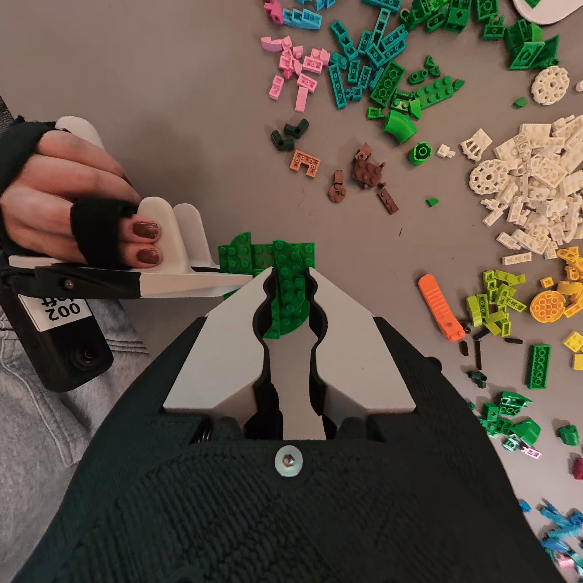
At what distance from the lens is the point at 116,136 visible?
22.5cm

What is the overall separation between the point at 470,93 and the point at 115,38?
12.26 inches

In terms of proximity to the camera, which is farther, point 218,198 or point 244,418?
point 218,198

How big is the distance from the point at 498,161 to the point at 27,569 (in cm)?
32.6

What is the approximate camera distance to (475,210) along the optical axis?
0.757 feet

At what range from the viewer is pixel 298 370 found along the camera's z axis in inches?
10.37

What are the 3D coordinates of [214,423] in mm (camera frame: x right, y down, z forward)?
(-19, 33, 62)

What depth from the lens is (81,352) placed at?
0.194 meters

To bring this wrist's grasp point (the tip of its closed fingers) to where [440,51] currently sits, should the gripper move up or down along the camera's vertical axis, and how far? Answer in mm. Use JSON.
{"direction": "up", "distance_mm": 191}

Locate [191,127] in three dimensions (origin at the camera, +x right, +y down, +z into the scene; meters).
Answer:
(-0.091, -0.149, 0.223)

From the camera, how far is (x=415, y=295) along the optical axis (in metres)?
0.246

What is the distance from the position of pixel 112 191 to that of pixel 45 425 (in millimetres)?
213

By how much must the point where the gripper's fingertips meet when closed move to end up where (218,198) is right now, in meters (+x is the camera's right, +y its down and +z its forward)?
(-0.069, -0.075, 0.080)

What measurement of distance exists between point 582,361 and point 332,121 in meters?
0.345

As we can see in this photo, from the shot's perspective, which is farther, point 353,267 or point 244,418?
point 353,267

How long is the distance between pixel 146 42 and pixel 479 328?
408 mm

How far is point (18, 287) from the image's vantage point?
14.1cm

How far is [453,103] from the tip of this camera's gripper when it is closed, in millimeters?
217

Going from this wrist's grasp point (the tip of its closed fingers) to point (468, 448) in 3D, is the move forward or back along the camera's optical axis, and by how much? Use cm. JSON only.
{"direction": "back", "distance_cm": 9.8}

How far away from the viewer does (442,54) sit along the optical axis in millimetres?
208

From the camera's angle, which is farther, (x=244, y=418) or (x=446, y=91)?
(x=446, y=91)

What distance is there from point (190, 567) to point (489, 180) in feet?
0.984

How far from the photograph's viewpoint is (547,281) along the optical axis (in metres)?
0.237

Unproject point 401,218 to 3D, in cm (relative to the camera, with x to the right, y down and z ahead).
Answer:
(10.5, -7.0, 23.3)

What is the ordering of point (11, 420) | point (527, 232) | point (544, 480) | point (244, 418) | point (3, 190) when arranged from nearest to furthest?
point (244, 418) → point (3, 190) → point (11, 420) → point (527, 232) → point (544, 480)

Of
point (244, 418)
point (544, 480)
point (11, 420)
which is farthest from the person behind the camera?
point (544, 480)

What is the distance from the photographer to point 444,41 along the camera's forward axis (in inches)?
8.14
